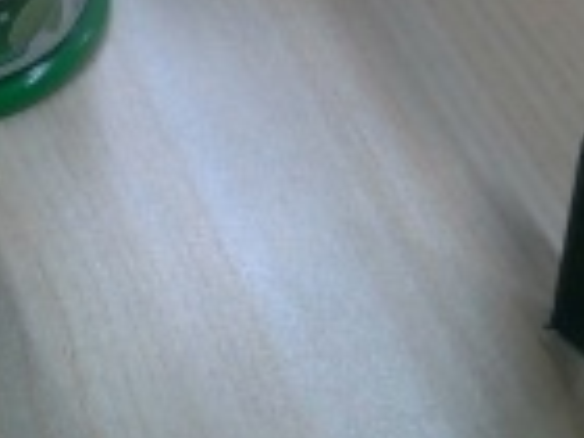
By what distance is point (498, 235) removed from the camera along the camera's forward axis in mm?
113

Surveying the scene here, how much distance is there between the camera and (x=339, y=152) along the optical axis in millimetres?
114

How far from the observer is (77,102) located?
111 millimetres

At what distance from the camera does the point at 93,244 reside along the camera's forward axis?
104 mm

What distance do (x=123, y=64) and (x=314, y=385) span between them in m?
0.046

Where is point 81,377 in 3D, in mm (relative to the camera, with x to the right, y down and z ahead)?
(-23, 17, 98)

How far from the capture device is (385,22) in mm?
123

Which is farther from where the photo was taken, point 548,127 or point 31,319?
point 548,127

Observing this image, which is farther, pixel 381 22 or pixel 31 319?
pixel 381 22

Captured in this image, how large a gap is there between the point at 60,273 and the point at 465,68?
0.190 feet

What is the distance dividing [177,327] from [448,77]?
48mm

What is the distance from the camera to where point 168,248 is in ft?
0.345

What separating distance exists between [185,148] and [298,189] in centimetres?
1.4

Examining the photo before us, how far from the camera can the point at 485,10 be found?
0.412 feet

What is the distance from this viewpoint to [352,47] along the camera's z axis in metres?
0.120

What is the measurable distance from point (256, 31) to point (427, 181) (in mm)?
29

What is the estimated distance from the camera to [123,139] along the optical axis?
0.360 ft

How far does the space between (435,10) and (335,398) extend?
5.4 centimetres

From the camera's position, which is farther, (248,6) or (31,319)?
(248,6)

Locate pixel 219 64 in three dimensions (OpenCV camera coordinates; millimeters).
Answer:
(-9, -20, 116)

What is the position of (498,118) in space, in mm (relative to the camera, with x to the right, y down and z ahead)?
(25, -13, 119)
